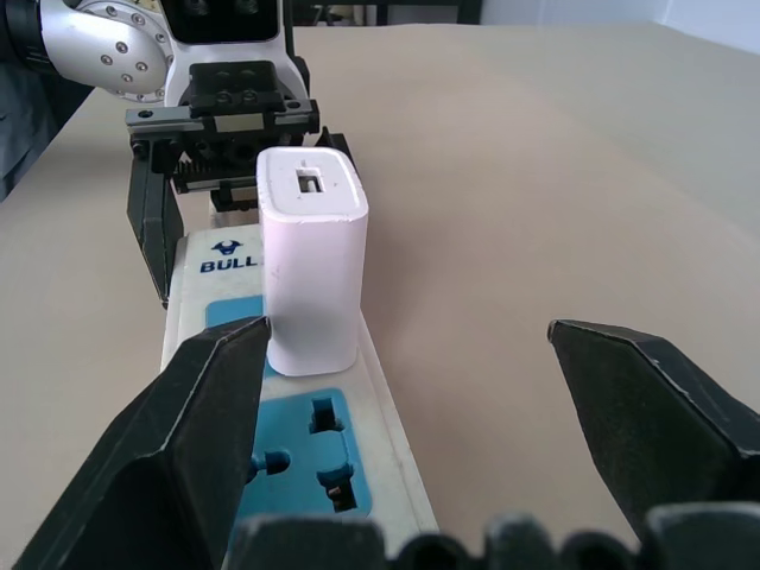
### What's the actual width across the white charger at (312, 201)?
2.4 centimeters

